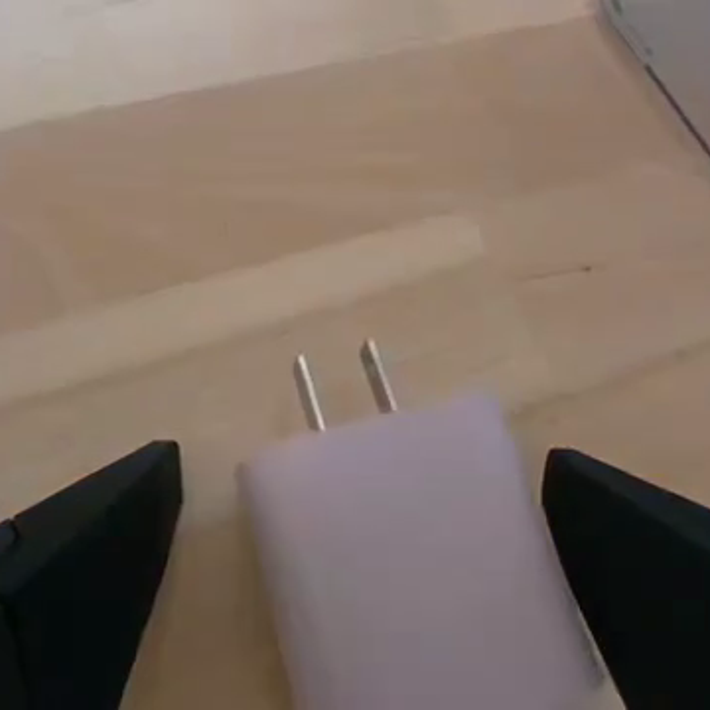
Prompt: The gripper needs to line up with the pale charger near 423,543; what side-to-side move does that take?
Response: Roughly 0.6 cm right.

